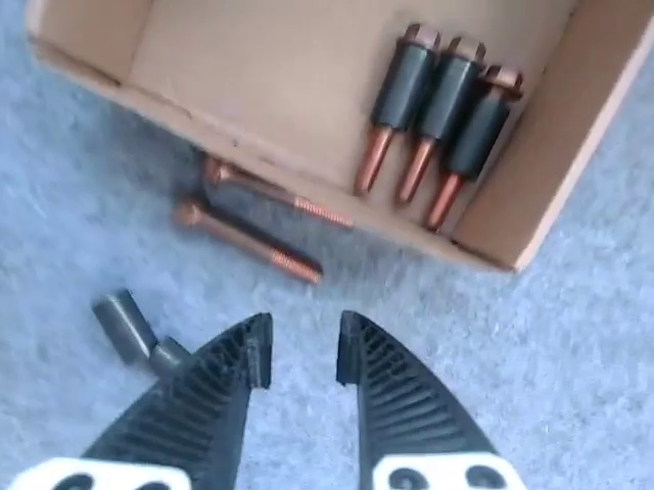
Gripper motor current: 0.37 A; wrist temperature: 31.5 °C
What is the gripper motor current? The gripper motor current is 0.37 A.
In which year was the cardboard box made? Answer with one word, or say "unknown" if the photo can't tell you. Unknown
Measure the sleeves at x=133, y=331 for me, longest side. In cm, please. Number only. 3.7
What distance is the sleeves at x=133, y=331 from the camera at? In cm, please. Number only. 22.3
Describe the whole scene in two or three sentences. A gripper with two dark, ridged fingers is open over a mottled blue-grey surface. Ahead of it is an open cardboard box holding three copper-coloured bolts, each fitted with a dark sleeve. Two bare bolts lie just outside the box, and loose dark cylinders lie near the left finger.
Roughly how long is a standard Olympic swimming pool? 50 metres
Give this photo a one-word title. Assembly
